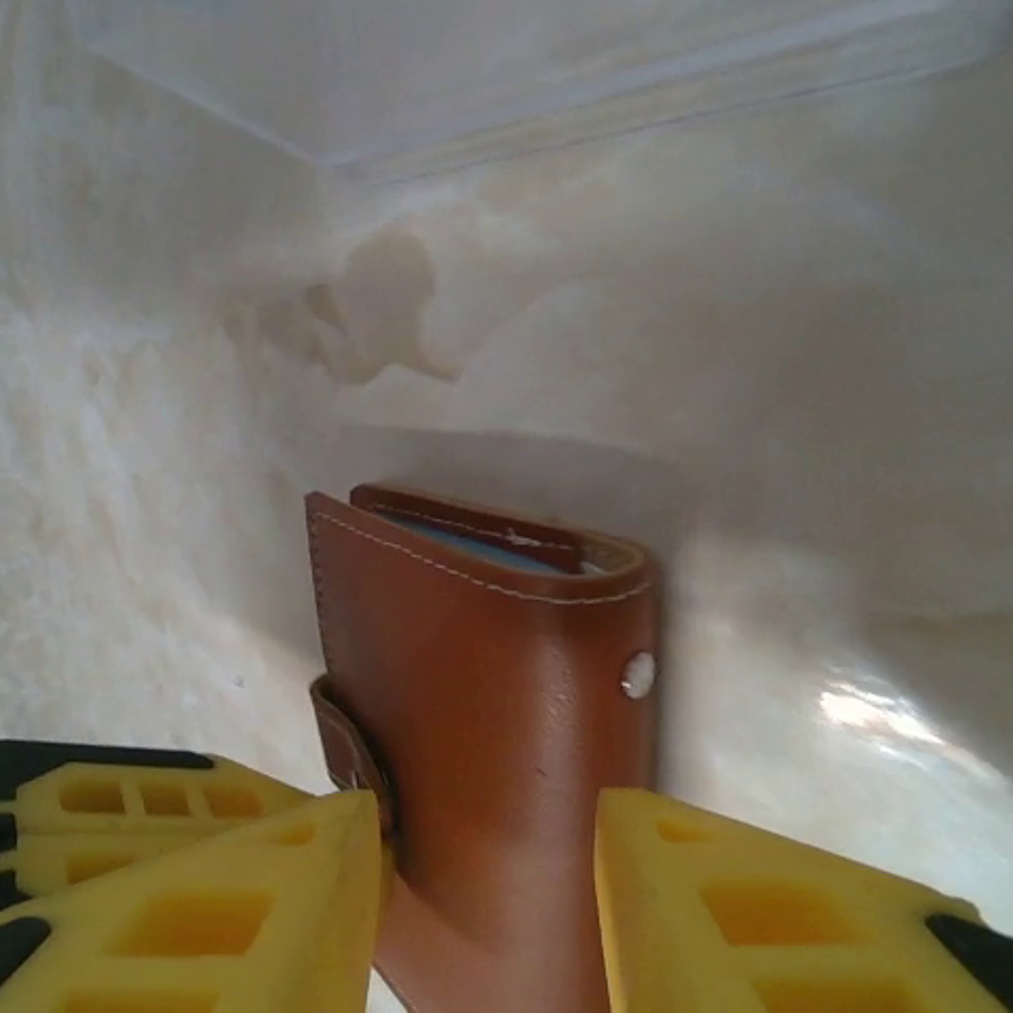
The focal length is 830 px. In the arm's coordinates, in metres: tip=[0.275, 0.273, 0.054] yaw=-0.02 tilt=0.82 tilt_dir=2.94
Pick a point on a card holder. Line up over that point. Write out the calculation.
Card holder: at (484, 720)
Spot straight below the gripper: (701, 692)
Gap right in the picture ≈ -0.022 m
Gap up in the picture ≈ -0.004 m
Picture right, in the arm's axes = (cos(yaw), sin(yaw)) = (cos(-0.02), sin(-0.02)) = (1.000, -0.020)
Picture up, in the arm's axes = (-sin(yaw), cos(yaw)) = (0.020, 1.000)
Move = gap right · picture right + gap up · picture up = -0.022 · (1.000, -0.020) + (-0.004) · (0.020, 1.000) = (-0.022, -0.004) m
Target = tip + move = (0.275, 0.273) + (-0.022, -0.004) = (0.253, 0.269) m
Length of the move = √((-0.022)² + (-0.004)²) = 0.022 m
Lined up to begin with (within 0.02 m)? 0.022 ≥ 0.02, so no
